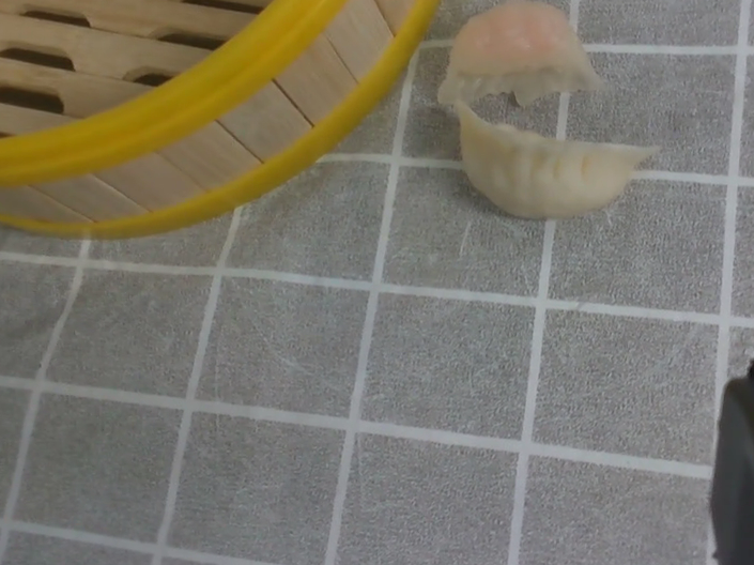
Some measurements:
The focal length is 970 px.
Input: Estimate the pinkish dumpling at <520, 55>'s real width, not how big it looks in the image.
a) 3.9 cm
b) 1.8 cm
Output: a)
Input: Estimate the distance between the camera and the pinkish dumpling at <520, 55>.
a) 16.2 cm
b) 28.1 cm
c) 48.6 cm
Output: b)
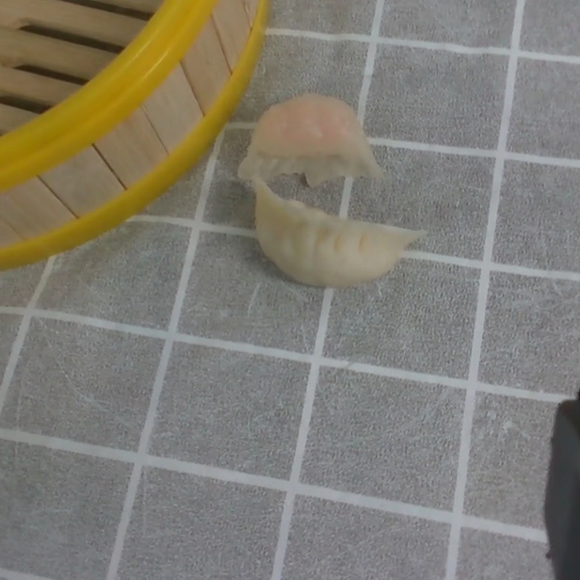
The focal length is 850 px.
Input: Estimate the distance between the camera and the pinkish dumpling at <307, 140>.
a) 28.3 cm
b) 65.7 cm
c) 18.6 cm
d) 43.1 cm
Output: a)
